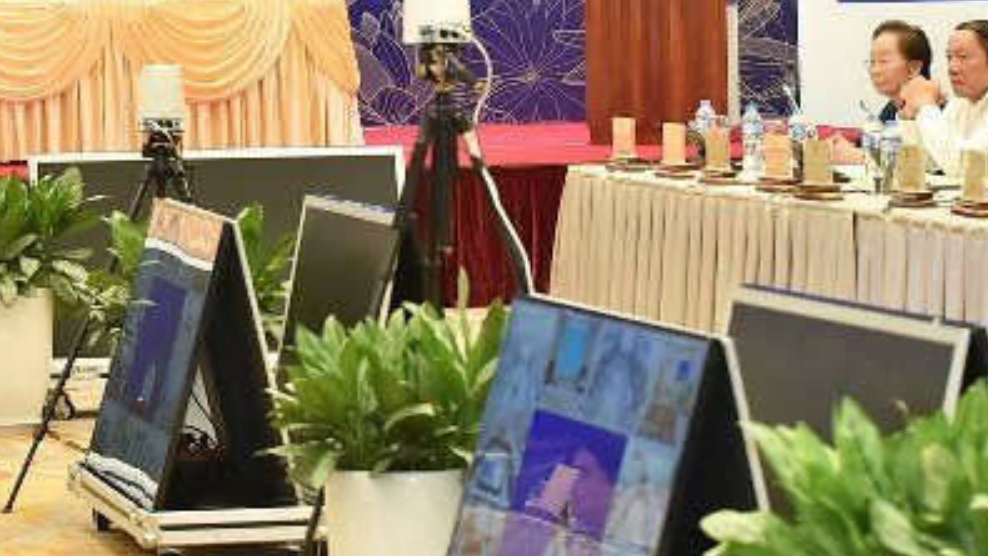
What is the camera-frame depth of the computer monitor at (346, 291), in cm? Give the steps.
Opposite edges: (308, 196), (280, 376)
Real size across the view: about 38.0 cm
Size in the image = sqrt((308 - 280)^2 + (376 - 196)^2) = 182 px
Focal length: about 3000 px
Depth = focal length * real size / size in the image = 3000 * 38.0 / 182 = 626.4 cm
